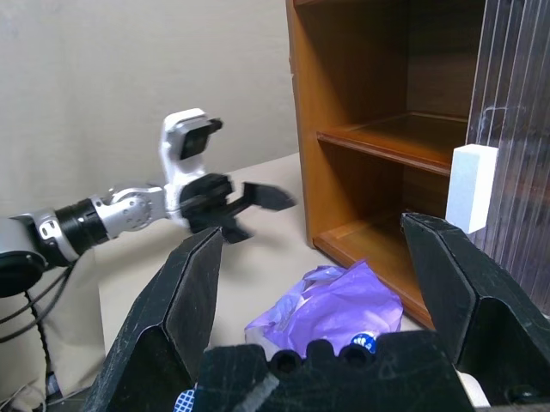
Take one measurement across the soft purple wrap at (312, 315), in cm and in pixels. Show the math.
Actual span ≈ 11.3 cm
Edges: (262, 334), (387, 288)
Apparent span = sqrt((387 - 262)^2 + (334 - 288)^2) = 133 px
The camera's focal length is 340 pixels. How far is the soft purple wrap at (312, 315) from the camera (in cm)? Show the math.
Distance from the camera = focal length * actual span / apparent span = 340 * 11.3 / 133 = 28.9 cm
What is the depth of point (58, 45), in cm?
77.3
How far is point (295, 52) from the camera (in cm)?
38.0
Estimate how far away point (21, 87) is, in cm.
76.9
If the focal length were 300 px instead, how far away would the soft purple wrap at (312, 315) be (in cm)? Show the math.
Distance from the camera = focal length * actual span / apparent span = 300 * 11.3 / 133 = 25.5 cm
